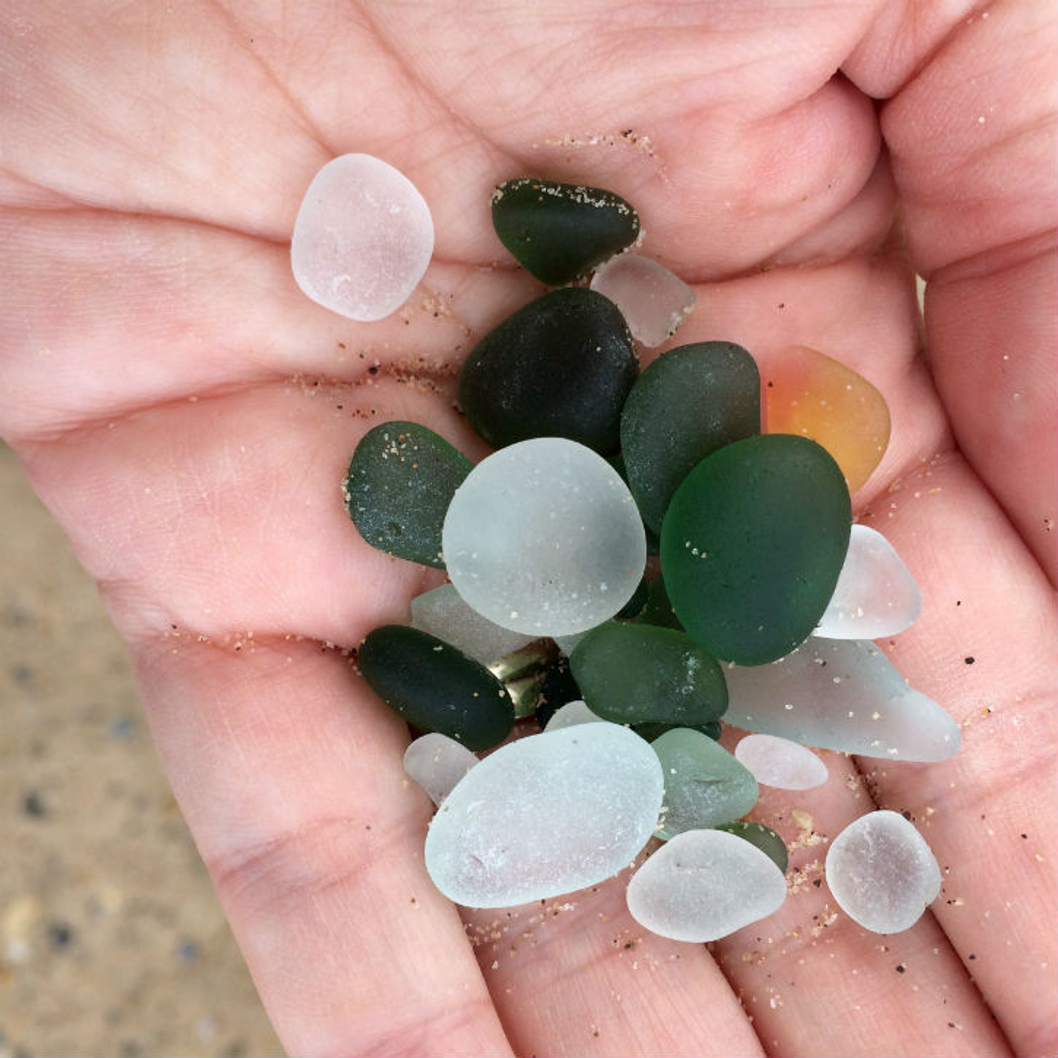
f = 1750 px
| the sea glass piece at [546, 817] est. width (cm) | 1.3 |
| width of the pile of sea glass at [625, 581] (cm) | 4.7 |
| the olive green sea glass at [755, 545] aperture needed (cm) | 1.4 |
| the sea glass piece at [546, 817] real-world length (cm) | 2.1 |
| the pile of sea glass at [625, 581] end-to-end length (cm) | 7.3 |
